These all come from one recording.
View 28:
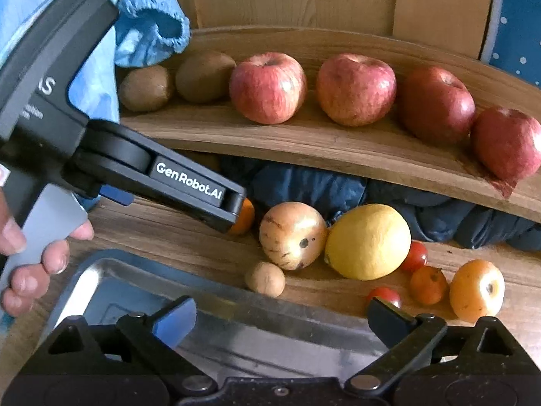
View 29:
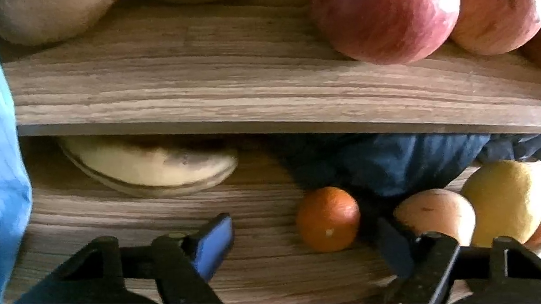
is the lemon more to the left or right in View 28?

right

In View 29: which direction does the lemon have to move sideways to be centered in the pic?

left

